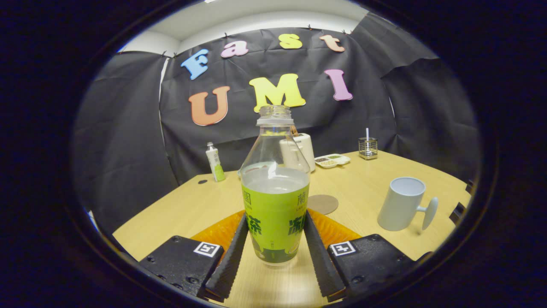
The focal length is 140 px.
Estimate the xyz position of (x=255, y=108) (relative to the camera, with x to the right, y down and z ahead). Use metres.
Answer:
(-0.134, -0.346, 0.798)

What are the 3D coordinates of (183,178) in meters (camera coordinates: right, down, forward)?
(-0.665, 0.177, 0.798)

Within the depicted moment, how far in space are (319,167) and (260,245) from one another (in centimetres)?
52.7

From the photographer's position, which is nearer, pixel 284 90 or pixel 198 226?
pixel 198 226

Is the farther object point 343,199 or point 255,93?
point 255,93

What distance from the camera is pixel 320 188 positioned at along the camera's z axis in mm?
392

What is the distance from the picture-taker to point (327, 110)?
30.88 inches

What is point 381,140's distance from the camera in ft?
2.62

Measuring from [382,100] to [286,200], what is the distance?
1159 millimetres

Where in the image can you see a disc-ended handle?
(430, 214)

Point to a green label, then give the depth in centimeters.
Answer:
[275,214], 10.2 centimeters

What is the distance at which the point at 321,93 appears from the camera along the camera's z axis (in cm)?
76.6

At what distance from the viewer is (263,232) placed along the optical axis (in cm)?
10.7

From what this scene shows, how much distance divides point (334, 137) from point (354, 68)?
683 mm

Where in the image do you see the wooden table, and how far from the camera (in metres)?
(179, 214), 0.305 metres

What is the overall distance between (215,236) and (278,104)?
838mm

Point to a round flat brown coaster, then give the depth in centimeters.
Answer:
(322, 204), 30.2 centimeters

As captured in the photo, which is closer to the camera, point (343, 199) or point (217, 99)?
point (343, 199)

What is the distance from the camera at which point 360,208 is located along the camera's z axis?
247mm

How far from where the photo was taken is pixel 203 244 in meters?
0.07

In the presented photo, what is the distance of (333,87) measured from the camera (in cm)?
75.6
